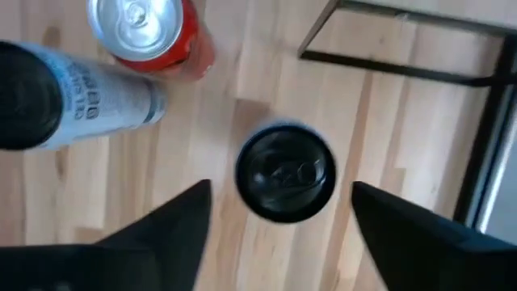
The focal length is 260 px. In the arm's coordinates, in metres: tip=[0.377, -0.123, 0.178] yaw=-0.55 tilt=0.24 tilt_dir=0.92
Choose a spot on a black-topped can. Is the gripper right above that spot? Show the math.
Black-topped can: pixel (286, 164)
Where the gripper would land: (282, 174)
Offset right in the picture: about 0.002 m
Offset up in the picture: about 0.006 m
Picture right, in the arm's axes = (cos(yaw), sin(yaw)) = (cos(-0.55), sin(-0.55)) = (0.853, -0.523)
Picture up, in the arm's axes = (-sin(yaw), cos(yaw)) = (0.523, 0.853)
Move = offset right * picture right + offset up * picture up = 0.002 * (0.853, -0.523) + 0.006 * (0.523, 0.853) = (0.005, 0.004) m
Goal = tip + move = (0.377, -0.123) + (0.005, 0.004) = (0.382, -0.119) m
Length of the move = sqrt(0.005^2 + 0.004^2) = 0.006 m
Lined up (within 0.02 m)? 0.006 < 0.02, so yes
